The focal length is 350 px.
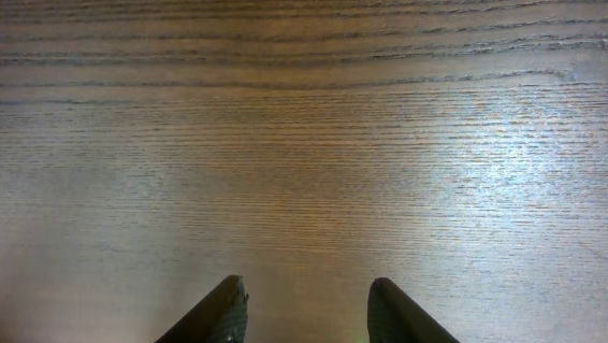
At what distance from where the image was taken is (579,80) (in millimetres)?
130

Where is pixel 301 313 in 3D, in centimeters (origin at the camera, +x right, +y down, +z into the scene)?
(-0.2, 10.3, 25.6)

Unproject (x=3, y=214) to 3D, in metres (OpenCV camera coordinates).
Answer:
(-0.195, 0.028, 0.226)

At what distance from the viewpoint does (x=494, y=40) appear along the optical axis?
0.126 meters

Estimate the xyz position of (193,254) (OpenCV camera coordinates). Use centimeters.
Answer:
(-7.1, 5.4, 22.7)

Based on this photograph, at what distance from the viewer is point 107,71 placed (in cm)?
15.3

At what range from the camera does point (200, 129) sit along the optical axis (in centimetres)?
16.6

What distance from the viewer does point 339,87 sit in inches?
5.68

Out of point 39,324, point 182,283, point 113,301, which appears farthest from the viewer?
point 39,324

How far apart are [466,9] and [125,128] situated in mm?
158

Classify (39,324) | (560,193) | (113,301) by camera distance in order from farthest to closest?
(39,324) → (113,301) → (560,193)

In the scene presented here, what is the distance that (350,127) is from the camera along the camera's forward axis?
15.5cm

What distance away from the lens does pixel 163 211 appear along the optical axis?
0.205 metres

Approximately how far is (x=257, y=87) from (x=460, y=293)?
177mm

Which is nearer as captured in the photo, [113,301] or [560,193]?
[560,193]

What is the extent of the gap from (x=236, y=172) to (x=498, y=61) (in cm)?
12.6

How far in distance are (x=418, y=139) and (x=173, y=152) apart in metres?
0.119

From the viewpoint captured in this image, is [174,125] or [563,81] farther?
[174,125]

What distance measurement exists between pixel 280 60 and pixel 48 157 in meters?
0.144

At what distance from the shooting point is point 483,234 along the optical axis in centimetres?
18.6

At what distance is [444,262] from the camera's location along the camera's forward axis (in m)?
0.203

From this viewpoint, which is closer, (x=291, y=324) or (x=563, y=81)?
(x=563, y=81)
